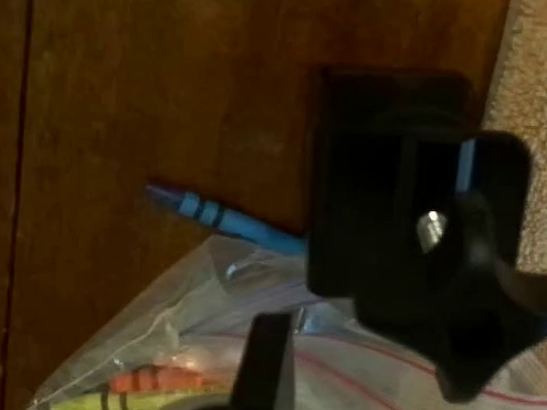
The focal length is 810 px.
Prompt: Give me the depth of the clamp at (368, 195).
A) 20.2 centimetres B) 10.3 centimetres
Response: A) 20.2 centimetres

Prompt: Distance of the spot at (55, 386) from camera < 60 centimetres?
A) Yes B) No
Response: A) Yes

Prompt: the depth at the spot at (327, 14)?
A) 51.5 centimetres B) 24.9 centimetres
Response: B) 24.9 centimetres

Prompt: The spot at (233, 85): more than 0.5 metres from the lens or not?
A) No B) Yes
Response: A) No

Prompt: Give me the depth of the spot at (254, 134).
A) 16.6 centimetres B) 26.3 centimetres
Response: B) 26.3 centimetres

